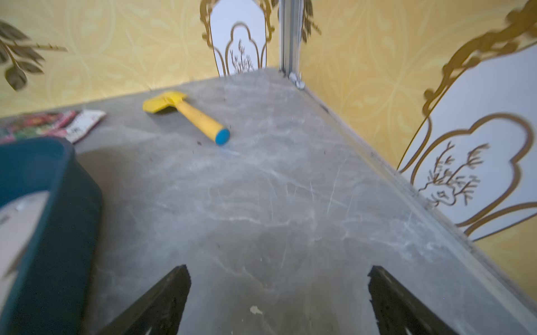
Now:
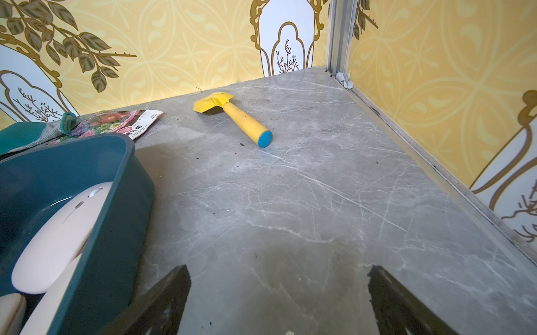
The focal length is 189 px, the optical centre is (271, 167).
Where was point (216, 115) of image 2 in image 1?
[170, 115]
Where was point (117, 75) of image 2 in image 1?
[41, 71]
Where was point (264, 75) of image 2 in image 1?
[219, 74]
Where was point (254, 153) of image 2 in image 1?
[212, 150]
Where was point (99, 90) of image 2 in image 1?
[17, 88]
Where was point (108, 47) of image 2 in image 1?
[27, 37]
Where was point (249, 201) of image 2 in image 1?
[210, 197]
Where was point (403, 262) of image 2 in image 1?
[345, 232]
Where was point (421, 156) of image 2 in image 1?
[361, 146]
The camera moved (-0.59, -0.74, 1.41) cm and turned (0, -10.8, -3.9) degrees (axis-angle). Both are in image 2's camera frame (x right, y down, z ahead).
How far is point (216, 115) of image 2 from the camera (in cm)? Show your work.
In image 1: (170, 115)
Lens distortion: small
With the camera's turn undone = (170, 115) rotated by (0, 10.8, 3.9) degrees = (215, 114)
Parallax in x = 215 - 216 = -1 px, too small to triangulate
Depth by eye ≈ 34.5 cm
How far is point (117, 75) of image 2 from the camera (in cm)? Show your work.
In image 1: (41, 71)
Lens distortion: small, but non-square pixels can throw off triangulation
Depth by eye ≈ 40.4 cm
